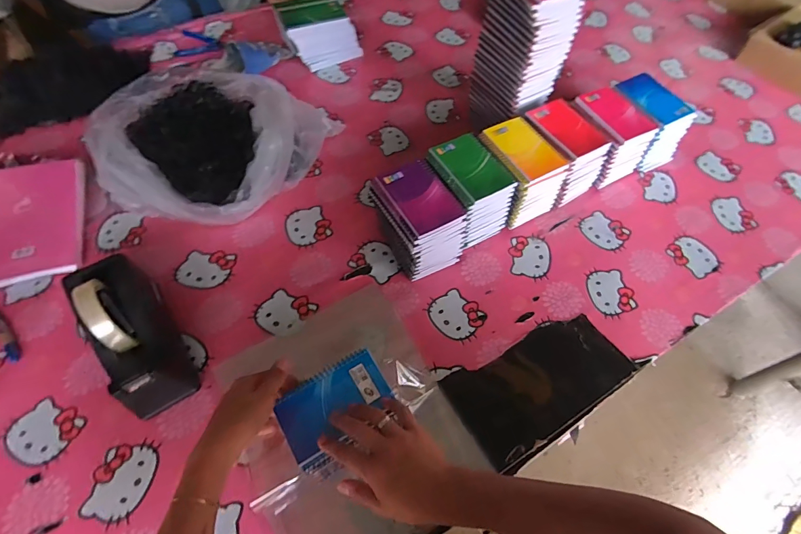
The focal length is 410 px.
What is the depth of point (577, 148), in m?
0.70
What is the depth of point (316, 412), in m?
0.50
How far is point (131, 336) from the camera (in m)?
0.49
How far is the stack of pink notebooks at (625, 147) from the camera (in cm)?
77.0
